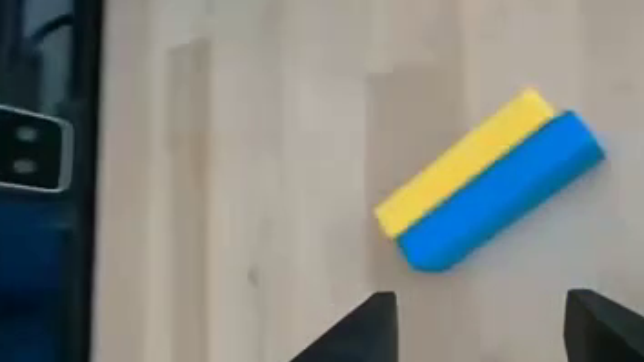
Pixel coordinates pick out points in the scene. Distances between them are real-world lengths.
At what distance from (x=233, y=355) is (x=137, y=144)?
0.136 metres

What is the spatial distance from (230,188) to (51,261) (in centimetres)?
14.5

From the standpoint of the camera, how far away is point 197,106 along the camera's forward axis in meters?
0.325

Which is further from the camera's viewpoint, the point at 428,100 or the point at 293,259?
the point at 293,259

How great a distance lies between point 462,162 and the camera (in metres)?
0.200

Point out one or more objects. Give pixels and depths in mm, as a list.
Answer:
- yellow bar (457,164): 201 mm
- blue bar (499,195): 189 mm

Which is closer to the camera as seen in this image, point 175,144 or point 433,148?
point 433,148

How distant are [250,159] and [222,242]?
0.141 feet

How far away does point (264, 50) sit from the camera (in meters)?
0.302

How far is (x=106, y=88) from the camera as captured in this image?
14.79 inches

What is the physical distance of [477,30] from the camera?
23.2 cm

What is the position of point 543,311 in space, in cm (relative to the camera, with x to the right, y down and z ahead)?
(7.8, 4.6, 19.7)

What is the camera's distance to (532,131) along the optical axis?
18.7cm

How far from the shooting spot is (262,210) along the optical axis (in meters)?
0.285

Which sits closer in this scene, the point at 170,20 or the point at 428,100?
the point at 428,100

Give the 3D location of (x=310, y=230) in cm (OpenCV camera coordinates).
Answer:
(-0.4, 2.2, 26.7)

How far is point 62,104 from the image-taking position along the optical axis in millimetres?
380

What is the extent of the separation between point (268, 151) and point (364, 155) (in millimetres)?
55
